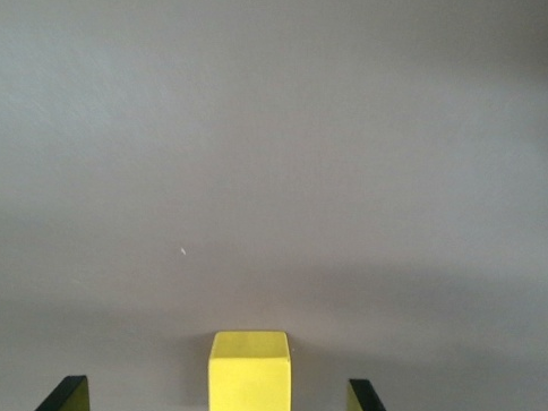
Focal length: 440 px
[INFO] pixel (293,156) distance to camera: 30 centimeters.
[INFO] dist pixel (416,62) to pixel (451,61): 2 centimeters.
[INFO] distance from camera to pixel (324,103): 29 centimeters.
[INFO] depth at pixel (159,51): 29 centimeters.
[INFO] depth to pixel (383,167): 30 centimeters.
